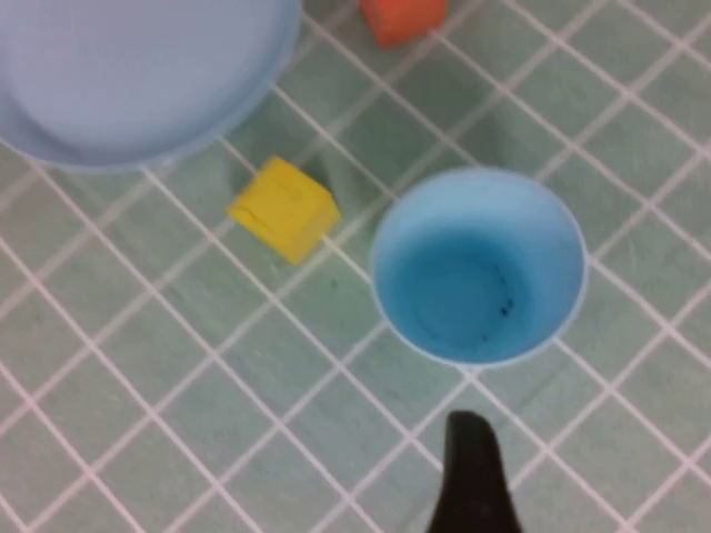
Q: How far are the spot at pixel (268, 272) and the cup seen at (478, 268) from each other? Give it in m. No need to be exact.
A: around 0.10 m
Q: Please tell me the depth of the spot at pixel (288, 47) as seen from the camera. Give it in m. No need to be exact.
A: around 0.34 m
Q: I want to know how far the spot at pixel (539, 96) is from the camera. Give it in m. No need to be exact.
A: around 0.35 m
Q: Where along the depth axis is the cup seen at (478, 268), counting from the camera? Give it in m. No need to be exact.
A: around 0.32 m
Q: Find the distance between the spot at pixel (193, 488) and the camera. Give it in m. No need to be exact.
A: around 0.32 m
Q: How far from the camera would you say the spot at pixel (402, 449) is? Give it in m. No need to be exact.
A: around 0.31 m
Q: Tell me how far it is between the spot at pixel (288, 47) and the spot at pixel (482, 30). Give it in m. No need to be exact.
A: around 0.10 m
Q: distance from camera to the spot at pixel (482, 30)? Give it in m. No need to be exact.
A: around 0.36 m
